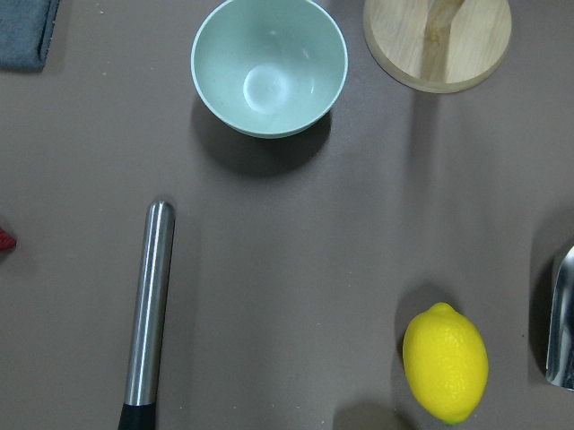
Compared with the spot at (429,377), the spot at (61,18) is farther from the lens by 4.0 inches.
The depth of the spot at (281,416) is 14.2 inches.
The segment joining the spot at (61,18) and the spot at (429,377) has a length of 18.8 inches.
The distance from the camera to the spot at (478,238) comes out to 15.3 inches.
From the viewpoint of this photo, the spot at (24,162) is 15.5 inches away.
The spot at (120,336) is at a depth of 14.5 inches.
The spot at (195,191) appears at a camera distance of 15.4 inches.
